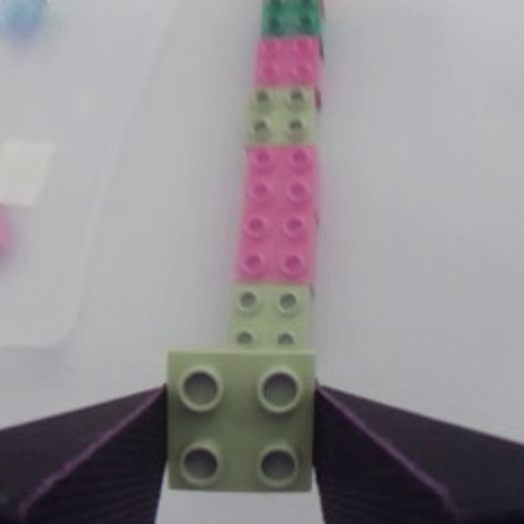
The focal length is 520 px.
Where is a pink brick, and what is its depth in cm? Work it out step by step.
Pixel: (283, 172)
Opposite edges: (243, 211), (318, 217)
Size in the image = sqrt((318 - 243)^2 + (217 - 211)^2) = 75 px
True size: about 3.2 cm
Distance = focal length * true size / size in the image = 520 * 3.2 / 75 = 22.2 cm
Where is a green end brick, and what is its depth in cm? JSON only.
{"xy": [242, 393], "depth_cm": 9.5}
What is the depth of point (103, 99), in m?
0.278
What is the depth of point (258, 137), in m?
0.227
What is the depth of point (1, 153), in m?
0.284
